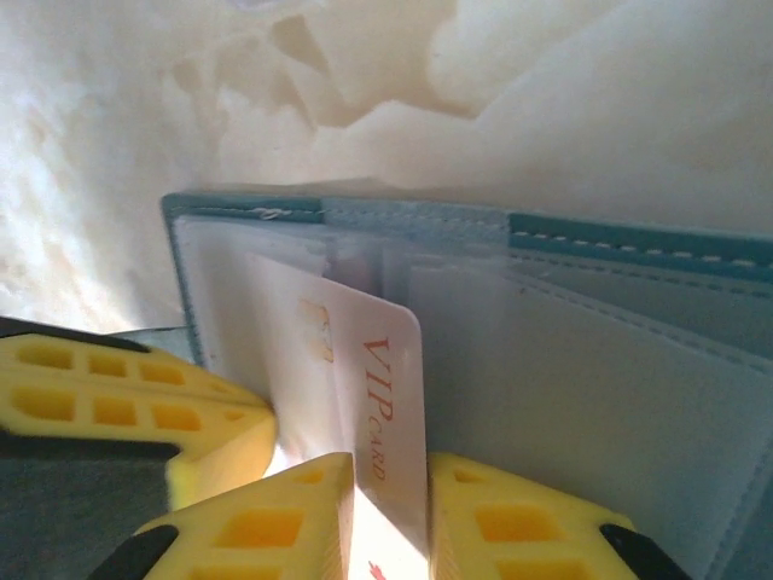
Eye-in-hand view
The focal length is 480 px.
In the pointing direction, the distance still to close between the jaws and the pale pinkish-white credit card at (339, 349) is 0.4 in.
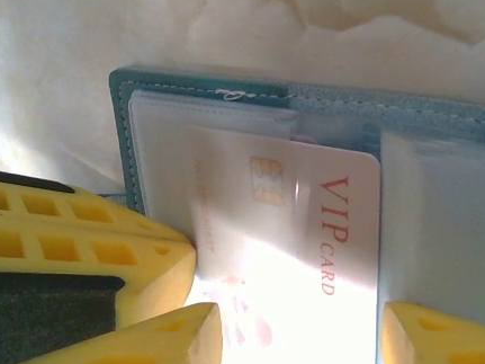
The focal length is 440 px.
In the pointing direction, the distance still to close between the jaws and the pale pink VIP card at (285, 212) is 0.8 in.
